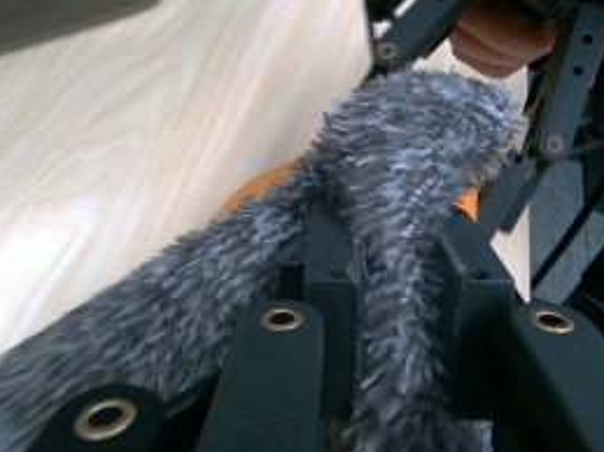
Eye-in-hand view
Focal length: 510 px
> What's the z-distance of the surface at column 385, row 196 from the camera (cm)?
9.4 centimetres
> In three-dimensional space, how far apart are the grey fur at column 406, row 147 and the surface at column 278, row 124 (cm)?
20.7 centimetres
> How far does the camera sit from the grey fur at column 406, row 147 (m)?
0.103 metres
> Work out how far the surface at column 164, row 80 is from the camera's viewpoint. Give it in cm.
30.2 centimetres
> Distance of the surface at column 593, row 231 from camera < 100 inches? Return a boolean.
True
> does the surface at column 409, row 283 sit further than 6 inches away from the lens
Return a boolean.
False
